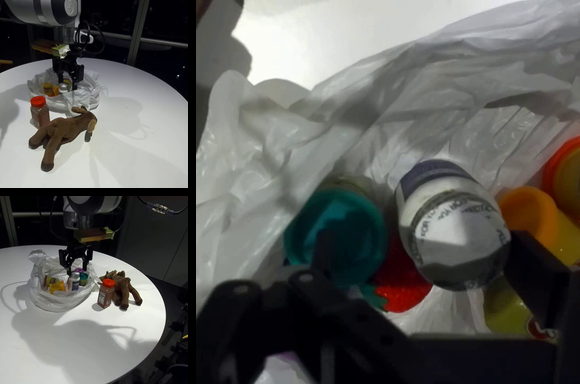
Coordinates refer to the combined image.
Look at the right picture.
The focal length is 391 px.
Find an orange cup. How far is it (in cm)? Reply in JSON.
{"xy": [532, 210], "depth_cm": 20.7}
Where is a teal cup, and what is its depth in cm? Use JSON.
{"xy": [348, 230], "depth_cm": 19.0}
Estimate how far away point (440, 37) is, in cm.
16.6
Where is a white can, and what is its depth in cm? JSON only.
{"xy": [460, 235], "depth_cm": 14.9}
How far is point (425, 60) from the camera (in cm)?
16.6
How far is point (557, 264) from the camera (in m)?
0.130
